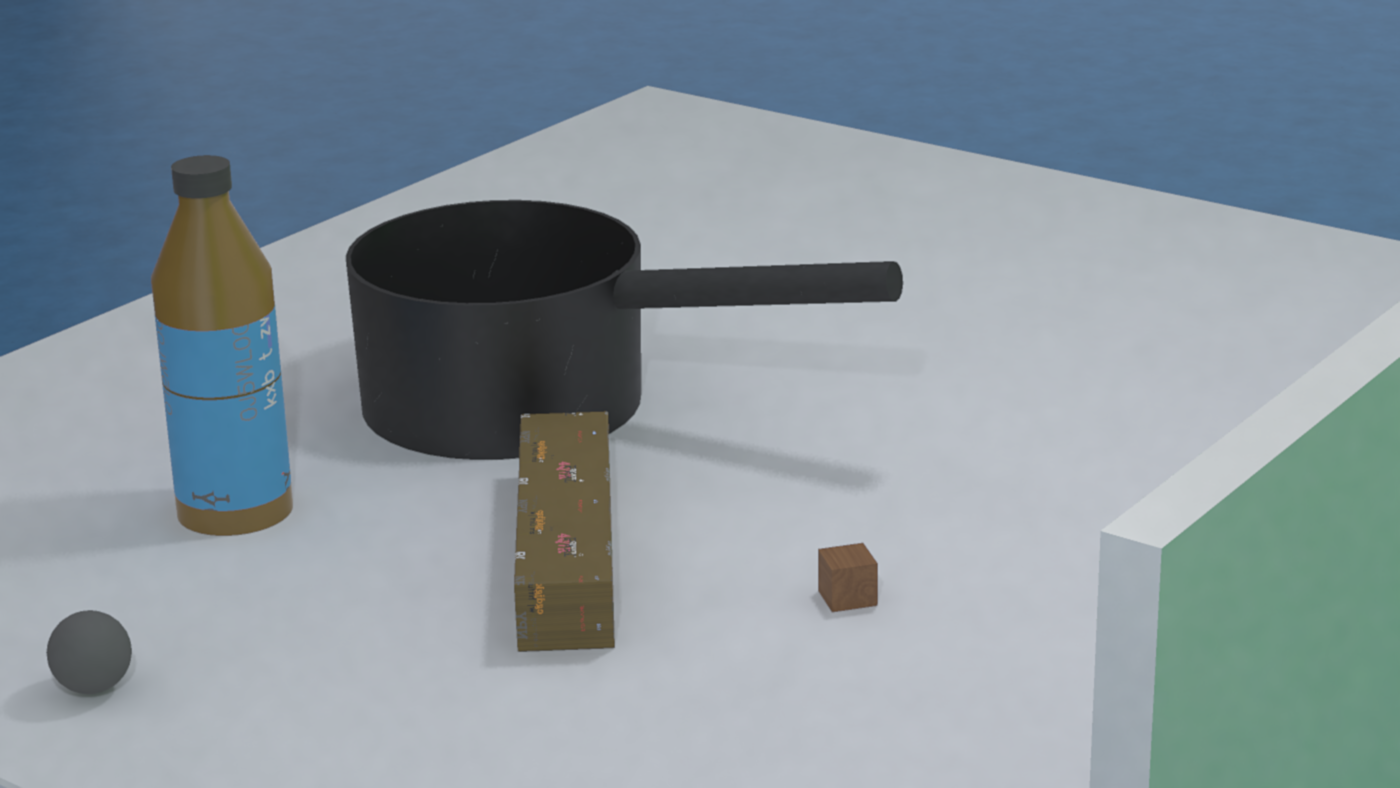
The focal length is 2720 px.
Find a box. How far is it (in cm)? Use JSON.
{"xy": [564, 534], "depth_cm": 135.9}
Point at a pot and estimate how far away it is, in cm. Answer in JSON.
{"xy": [538, 345], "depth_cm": 150.6}
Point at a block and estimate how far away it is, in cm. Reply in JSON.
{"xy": [847, 577], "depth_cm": 135.3}
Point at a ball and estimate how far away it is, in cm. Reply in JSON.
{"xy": [89, 652], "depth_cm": 127.8}
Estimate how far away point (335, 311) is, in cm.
173.9
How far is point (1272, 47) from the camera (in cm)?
509.7
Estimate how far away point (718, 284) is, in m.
1.49
